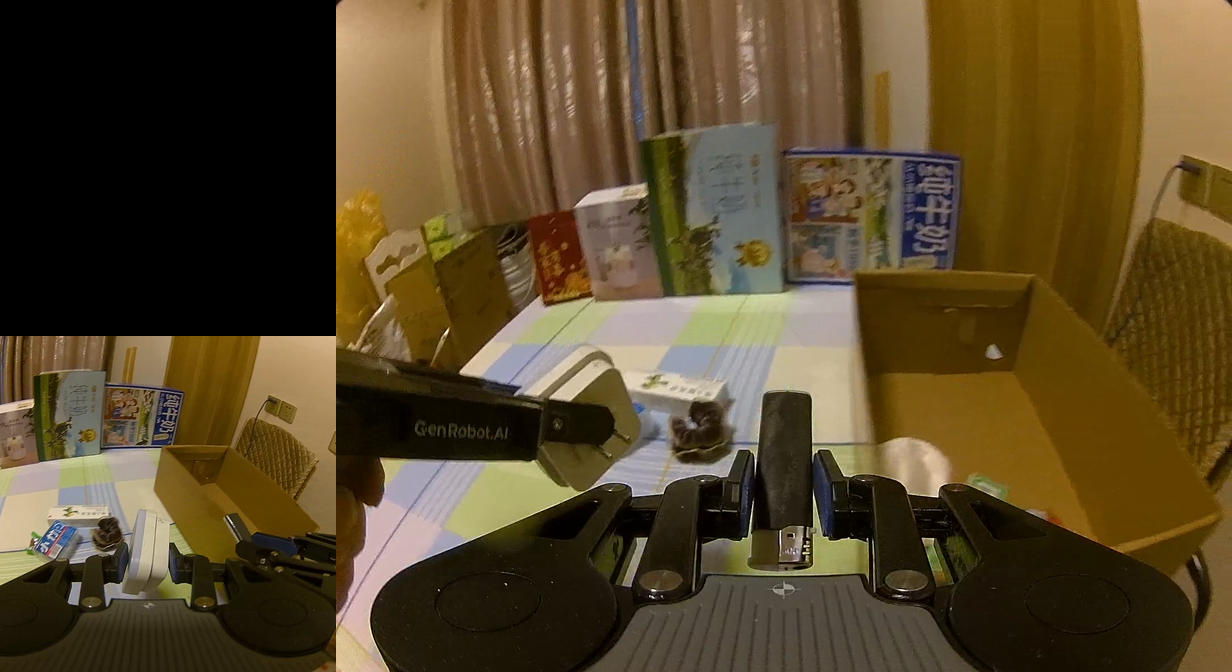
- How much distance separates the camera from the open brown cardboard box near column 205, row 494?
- 31 centimetres
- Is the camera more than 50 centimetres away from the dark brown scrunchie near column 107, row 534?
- nope
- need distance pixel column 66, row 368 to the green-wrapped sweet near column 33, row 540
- 129 centimetres
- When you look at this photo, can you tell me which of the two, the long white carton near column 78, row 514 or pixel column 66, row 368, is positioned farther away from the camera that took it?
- pixel column 66, row 368
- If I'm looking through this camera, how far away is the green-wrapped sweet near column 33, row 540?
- 29 centimetres
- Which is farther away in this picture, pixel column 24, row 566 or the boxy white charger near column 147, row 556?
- pixel column 24, row 566
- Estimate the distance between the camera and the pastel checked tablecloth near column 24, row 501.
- 36 centimetres
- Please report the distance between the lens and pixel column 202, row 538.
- 34 centimetres
